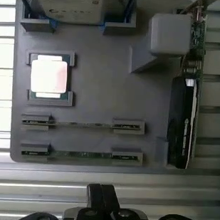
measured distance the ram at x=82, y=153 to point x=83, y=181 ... 0.04 metres.
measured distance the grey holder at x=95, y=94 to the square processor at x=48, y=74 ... 0.06 metres.
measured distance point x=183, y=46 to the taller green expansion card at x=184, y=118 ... 0.09 metres.
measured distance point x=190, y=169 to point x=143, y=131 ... 0.09 metres.
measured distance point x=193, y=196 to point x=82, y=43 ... 0.24 metres.
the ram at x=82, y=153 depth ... 0.35 metres.
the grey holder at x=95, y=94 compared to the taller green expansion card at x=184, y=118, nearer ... The taller green expansion card.
